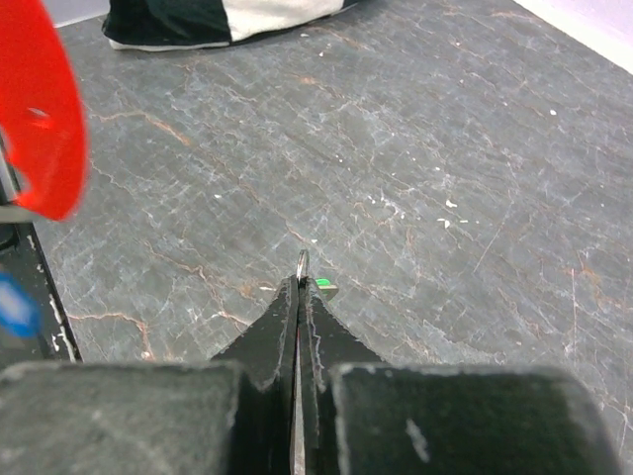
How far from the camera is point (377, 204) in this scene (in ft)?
1.37

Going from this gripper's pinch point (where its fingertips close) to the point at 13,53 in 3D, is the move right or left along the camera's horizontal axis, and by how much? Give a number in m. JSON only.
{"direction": "left", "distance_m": 0.086}

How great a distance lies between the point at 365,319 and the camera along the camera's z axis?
0.35 m

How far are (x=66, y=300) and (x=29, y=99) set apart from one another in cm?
25.6

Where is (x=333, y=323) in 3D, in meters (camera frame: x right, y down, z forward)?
(0.004, 0.020, 0.102)

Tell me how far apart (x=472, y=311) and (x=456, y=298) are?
0.64 inches

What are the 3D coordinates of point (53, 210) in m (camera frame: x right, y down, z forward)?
(-0.112, -0.012, 0.177)

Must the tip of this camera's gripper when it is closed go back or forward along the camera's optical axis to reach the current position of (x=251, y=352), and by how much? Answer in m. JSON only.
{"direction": "back", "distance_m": 0.067}

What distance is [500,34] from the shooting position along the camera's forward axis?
59.1 centimetres

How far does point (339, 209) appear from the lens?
412 millimetres

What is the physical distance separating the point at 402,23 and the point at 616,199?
0.35 m

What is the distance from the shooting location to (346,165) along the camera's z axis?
443mm

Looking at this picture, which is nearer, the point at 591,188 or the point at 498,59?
the point at 591,188

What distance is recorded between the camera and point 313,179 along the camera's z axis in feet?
1.41

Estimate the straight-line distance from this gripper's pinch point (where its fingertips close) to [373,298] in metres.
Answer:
0.22

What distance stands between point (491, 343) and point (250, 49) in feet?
1.45

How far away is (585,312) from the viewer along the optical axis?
0.37 meters

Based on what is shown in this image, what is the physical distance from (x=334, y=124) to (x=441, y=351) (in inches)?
10.50

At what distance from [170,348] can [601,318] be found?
35.6 cm

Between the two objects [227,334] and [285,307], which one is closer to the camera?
[285,307]

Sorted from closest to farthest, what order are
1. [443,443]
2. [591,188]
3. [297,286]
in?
[443,443]
[297,286]
[591,188]

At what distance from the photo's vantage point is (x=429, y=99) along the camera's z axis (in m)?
0.51

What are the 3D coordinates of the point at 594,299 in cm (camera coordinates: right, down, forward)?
(24.0, 5.3, 37.4)

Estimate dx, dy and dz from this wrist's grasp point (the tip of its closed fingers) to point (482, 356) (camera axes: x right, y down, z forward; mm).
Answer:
(137, 77, 190)

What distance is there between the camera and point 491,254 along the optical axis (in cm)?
39.3

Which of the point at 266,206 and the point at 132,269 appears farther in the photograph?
the point at 266,206

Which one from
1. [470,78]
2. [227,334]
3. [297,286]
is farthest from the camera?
[470,78]
